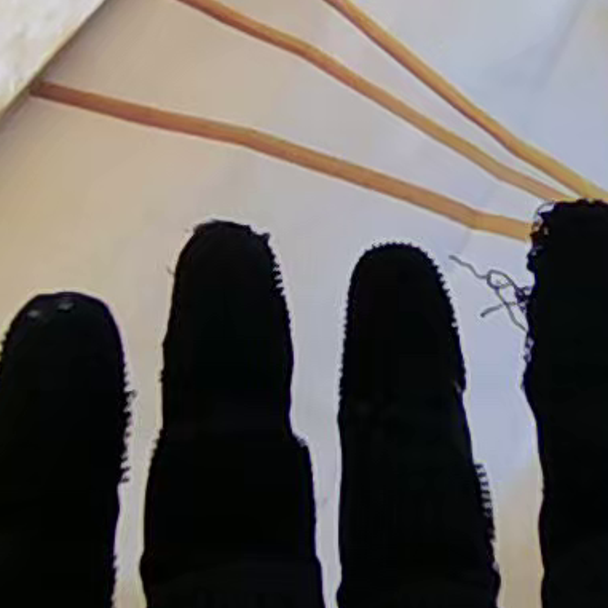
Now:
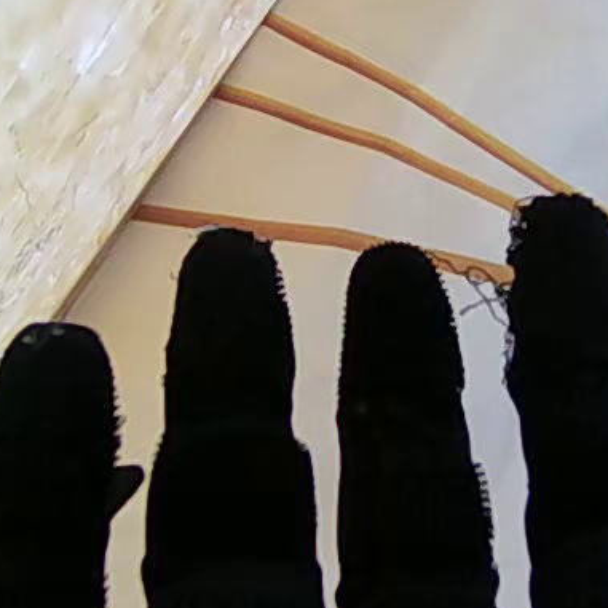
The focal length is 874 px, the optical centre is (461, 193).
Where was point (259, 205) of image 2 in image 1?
[170, 96]
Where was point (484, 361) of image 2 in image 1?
hidden
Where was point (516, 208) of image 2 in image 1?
[431, 130]
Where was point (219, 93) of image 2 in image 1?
out of view
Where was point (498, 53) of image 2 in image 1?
out of view
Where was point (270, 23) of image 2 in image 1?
out of view
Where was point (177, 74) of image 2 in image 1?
out of view
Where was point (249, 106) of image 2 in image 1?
out of view
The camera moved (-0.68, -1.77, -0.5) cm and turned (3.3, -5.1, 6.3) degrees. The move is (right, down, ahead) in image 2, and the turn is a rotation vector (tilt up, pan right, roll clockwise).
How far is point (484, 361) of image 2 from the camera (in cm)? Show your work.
In image 1: hidden, so can't triangulate
Depth by eye ≈ 48.6 cm
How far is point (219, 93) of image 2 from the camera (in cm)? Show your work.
In image 1: out of view, so can't triangulate
Depth by eye ≈ 55.7 cm
